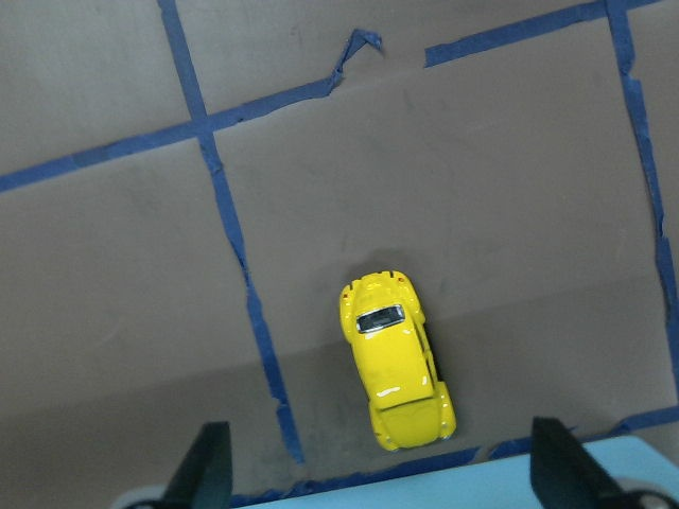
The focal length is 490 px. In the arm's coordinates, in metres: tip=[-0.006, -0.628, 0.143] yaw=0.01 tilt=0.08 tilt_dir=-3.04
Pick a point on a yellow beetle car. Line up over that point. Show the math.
Yellow beetle car: pixel (380, 312)
Spot straight below the gripper: (380, 342)
Error right in the picture ≈ 0.000 m
Error up in the picture ≈ 0.015 m
Picture right, in the arm's axes = (cos(yaw), sin(yaw)) = (cos(0.01), sin(0.01)) = (1.000, 0.010)
Picture up, in the arm's axes = (-sin(yaw), cos(yaw)) = (-0.010, 1.000)
Move = error right × picture right + error up × picture up = 0.000 × (1.000, 0.010) + 0.015 × (-0.010, 1.000) = (0.000, 0.015) m
Target = tip + move = (-0.006, -0.628) + (0.000, 0.015) = (-0.006, -0.613) m
Distance to move = √(0.000² + 0.015²) = 0.015 m
Lined up already (within 0.02 m)? 0.015 < 0.02, so yes
